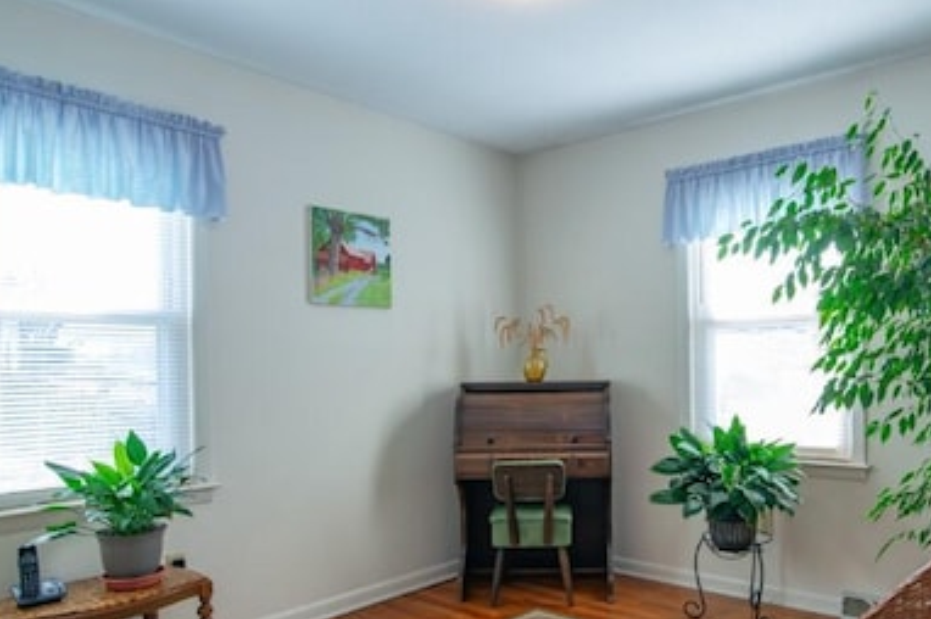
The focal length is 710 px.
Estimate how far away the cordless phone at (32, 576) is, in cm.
249.6
